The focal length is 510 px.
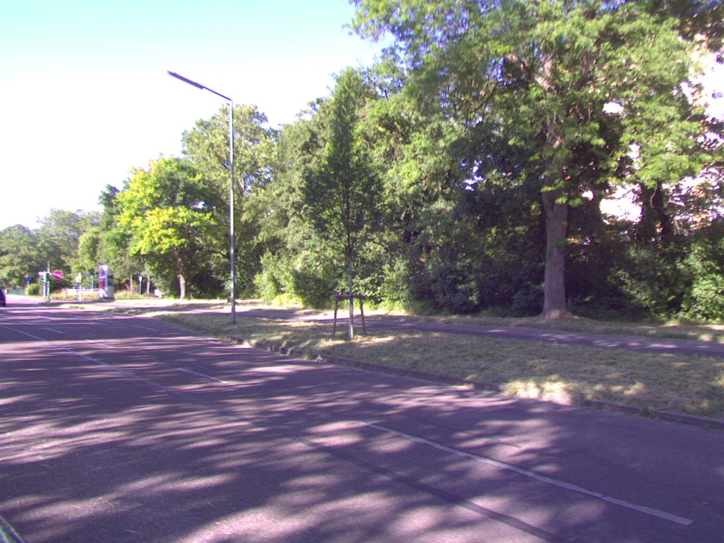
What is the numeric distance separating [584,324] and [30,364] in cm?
1415

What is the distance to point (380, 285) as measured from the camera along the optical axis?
88.6ft

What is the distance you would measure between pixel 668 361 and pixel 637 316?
10014mm

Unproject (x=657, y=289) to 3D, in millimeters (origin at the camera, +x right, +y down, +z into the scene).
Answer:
(10072, 596, 16623)

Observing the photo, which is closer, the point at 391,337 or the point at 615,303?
the point at 391,337

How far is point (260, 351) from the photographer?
14302 millimetres

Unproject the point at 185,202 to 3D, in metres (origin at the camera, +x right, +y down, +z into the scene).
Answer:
(-16.48, -6.27, 49.62)

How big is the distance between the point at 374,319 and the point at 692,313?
1205 centimetres

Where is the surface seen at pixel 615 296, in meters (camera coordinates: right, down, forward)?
(9.64, 0.92, 18.67)

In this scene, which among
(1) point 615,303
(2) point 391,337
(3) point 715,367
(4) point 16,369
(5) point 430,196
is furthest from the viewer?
(5) point 430,196

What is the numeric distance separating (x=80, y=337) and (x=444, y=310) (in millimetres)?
13289

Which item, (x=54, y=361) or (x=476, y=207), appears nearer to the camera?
(x=54, y=361)

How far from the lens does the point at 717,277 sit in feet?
53.1

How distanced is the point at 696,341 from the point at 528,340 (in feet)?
13.4

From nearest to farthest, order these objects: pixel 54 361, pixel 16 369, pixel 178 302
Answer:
pixel 16 369 → pixel 54 361 → pixel 178 302

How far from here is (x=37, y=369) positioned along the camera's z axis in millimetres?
10059

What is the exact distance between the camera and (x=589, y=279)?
20.5 metres

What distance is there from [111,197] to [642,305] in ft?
153

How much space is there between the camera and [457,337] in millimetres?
13476

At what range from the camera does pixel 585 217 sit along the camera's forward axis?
55.2ft

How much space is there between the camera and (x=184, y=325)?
22785mm

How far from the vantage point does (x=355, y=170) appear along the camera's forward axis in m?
13.2

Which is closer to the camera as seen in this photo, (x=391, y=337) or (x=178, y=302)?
(x=391, y=337)
